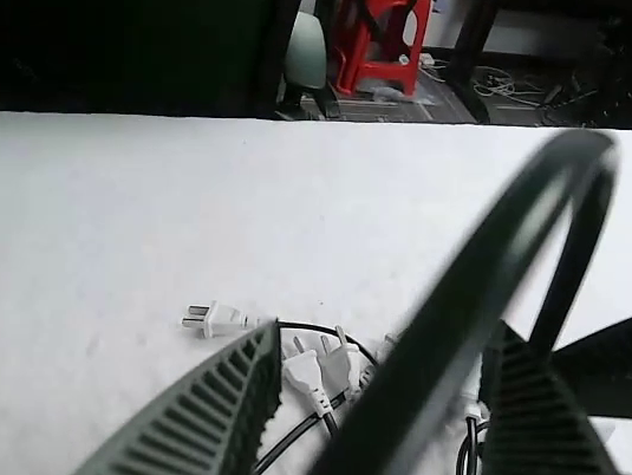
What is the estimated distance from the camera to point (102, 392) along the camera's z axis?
30.4 cm

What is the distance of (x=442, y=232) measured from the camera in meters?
0.46

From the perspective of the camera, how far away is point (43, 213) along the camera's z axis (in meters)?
0.40

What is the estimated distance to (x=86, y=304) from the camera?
0.35 metres

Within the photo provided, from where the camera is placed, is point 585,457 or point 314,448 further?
point 314,448

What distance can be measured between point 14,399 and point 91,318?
64 millimetres

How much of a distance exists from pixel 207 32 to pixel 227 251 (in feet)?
0.82

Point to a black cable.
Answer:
(467, 293)

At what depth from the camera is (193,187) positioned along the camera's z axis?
17.73 inches

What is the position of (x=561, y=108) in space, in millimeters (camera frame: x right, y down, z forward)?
(939, -494, 2049)

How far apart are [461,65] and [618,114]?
22.90 inches

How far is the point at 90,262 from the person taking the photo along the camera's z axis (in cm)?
37.2

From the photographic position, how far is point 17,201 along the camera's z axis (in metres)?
0.41

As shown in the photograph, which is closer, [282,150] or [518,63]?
[282,150]

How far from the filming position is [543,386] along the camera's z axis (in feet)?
0.32

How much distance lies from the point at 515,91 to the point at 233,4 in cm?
183.3

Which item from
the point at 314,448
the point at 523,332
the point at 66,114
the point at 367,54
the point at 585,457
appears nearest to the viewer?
the point at 585,457

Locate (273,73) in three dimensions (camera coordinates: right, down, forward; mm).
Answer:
(-46, -178, 579)
